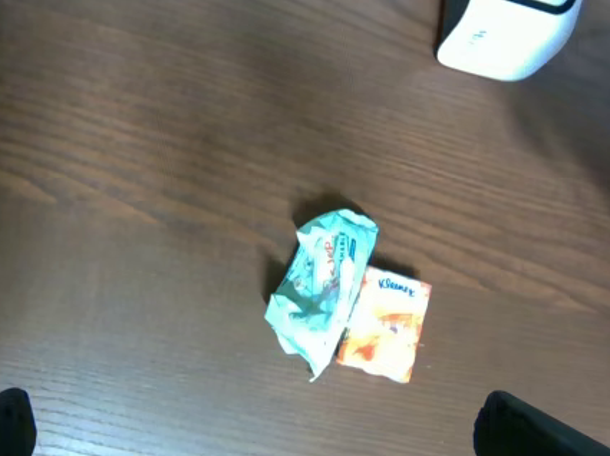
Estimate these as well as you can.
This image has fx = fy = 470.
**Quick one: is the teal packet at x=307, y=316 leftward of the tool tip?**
No

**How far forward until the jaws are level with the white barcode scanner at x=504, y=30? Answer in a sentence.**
The fingertips would come level with the white barcode scanner at x=504, y=30 after a forward move of 12.8 in.

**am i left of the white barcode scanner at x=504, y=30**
Yes

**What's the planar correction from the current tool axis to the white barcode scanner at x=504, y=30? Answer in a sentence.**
In the tool frame, pointing the fingers straight at the white barcode scanner at x=504, y=30 calls for a shift of 7.7 in right and 2.8 in up.

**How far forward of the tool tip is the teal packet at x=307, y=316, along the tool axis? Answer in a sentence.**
In the gripper's forward direction, the gap from the tips to the teal packet at x=307, y=316 measures 7.6 in.

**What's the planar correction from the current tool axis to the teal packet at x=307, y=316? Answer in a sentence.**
The in-plane displacement from the gripper axis to the teal packet at x=307, y=316 amounts to 1.5 in right and 4.1 in down.

